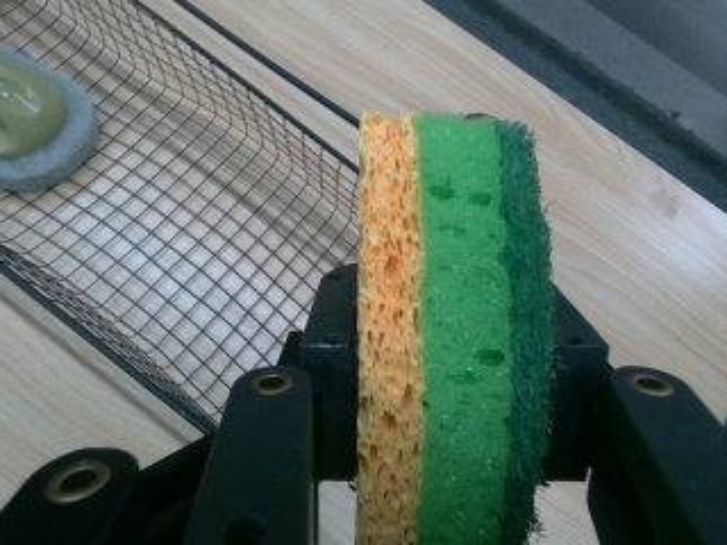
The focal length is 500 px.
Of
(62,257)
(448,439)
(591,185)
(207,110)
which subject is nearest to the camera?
(448,439)

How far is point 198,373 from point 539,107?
325 mm

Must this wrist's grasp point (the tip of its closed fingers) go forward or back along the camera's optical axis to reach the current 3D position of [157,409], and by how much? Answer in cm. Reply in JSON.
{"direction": "forward", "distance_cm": 16.4}

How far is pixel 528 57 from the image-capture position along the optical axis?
1239 mm

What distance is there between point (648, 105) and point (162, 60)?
128.5 centimetres

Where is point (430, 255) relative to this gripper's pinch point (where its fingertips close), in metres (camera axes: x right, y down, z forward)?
(-0.005, -0.009, -0.046)

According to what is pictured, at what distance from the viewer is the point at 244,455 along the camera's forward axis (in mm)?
58

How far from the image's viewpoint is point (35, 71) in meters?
0.303

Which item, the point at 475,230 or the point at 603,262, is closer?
the point at 475,230

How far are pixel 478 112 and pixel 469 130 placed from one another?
339 millimetres

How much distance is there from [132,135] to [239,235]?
0.100m

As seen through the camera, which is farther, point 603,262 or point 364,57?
point 364,57

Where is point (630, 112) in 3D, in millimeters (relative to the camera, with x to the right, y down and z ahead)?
(683, -411, 1225)

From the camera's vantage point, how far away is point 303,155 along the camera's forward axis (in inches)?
13.58

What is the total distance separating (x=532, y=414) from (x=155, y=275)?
279mm

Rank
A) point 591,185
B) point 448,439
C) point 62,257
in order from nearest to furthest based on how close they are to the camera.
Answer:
1. point 448,439
2. point 62,257
3. point 591,185

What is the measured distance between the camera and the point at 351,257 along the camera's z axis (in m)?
0.323

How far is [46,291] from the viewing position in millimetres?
288

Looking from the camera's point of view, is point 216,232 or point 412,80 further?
point 412,80

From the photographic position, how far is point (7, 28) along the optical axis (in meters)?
0.344

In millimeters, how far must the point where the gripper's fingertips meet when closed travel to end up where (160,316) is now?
225

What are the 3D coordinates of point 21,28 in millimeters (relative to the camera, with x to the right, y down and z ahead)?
(-232, -167, 346)

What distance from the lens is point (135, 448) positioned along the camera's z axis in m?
0.268

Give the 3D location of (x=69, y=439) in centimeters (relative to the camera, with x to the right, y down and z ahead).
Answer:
(-15.4, 8.7, 26.5)

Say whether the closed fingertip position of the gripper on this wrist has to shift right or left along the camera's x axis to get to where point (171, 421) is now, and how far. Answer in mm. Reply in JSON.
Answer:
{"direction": "left", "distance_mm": 119}

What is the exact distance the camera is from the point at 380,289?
0.067 meters
